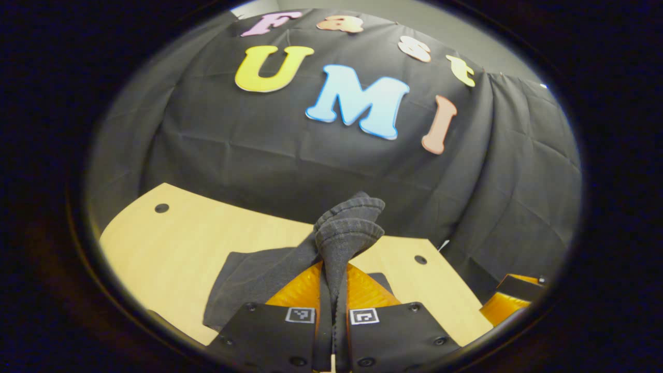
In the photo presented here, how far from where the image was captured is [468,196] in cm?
66.7
